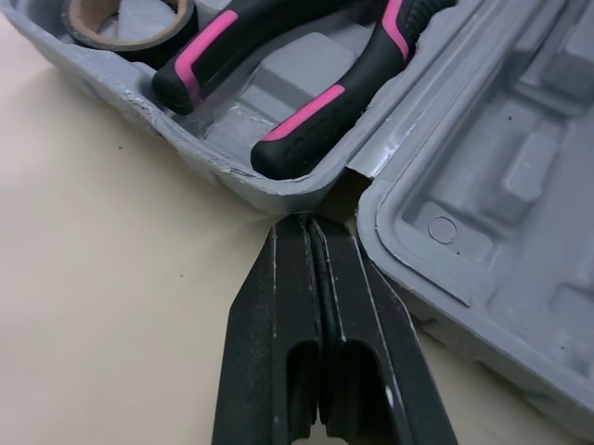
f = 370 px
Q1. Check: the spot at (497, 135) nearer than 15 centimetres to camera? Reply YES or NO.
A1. YES

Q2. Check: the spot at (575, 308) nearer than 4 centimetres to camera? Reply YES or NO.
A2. NO

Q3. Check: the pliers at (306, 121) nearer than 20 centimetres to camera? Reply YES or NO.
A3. YES

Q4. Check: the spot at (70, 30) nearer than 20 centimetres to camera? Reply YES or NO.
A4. YES

